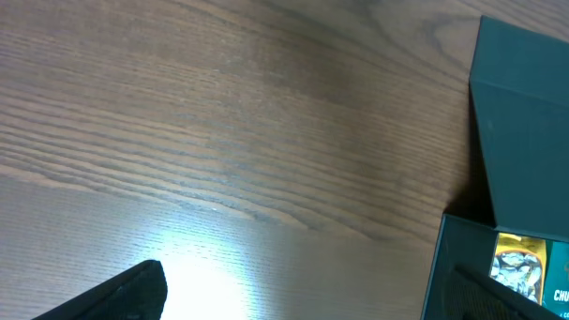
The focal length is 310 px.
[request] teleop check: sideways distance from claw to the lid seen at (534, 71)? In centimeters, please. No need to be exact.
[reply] Roughly 29 cm to the right for the lid seen at (534, 71).
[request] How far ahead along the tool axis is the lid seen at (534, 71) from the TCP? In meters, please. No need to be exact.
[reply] Looks like 0.33 m.
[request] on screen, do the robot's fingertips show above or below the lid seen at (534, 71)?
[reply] The robot's fingertips appear below the lid seen at (534, 71) in the photo.
